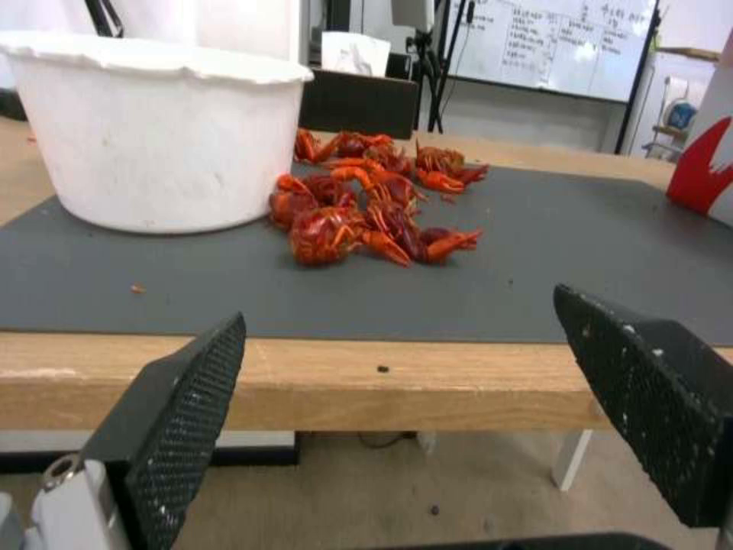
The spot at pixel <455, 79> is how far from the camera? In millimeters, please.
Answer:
about 2705 millimeters
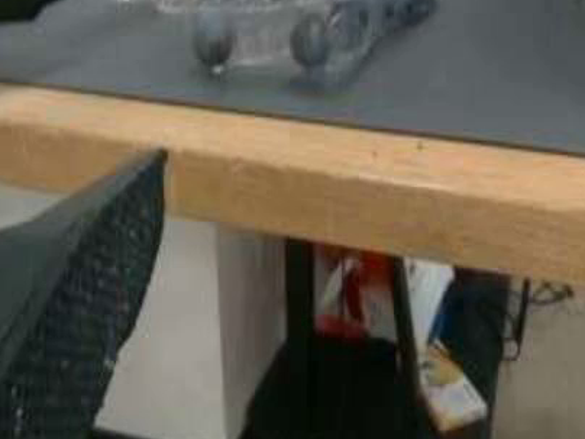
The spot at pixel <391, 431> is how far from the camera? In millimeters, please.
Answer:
about 1267 millimeters
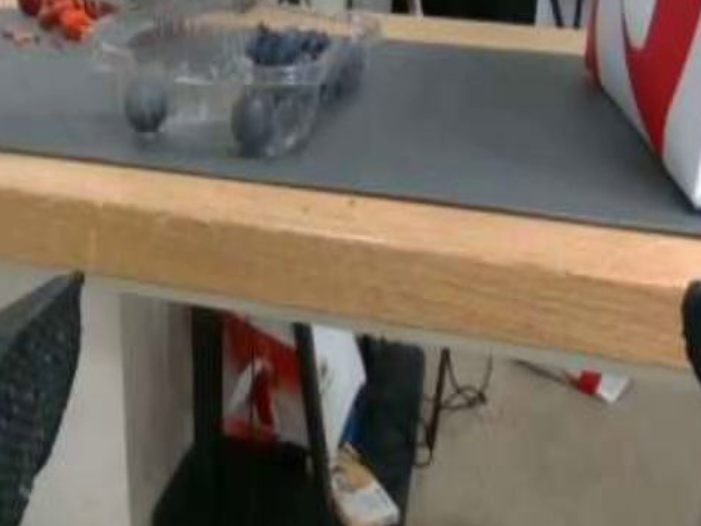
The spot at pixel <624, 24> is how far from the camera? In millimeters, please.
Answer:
about 381 millimeters
